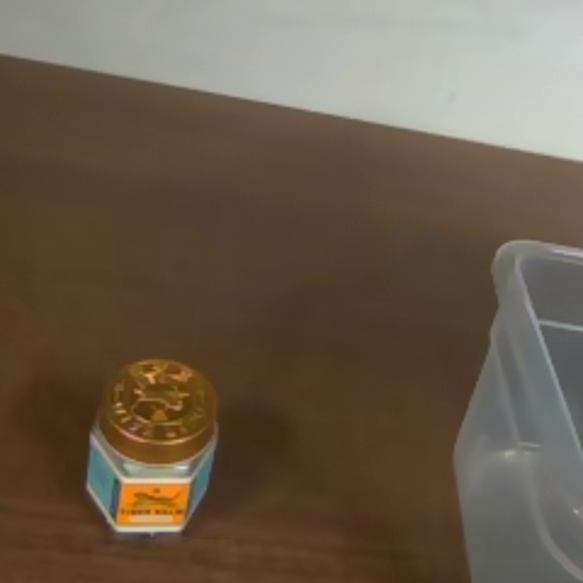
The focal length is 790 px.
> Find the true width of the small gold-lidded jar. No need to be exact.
The real-world width of the small gold-lidded jar is close to 41 mm.
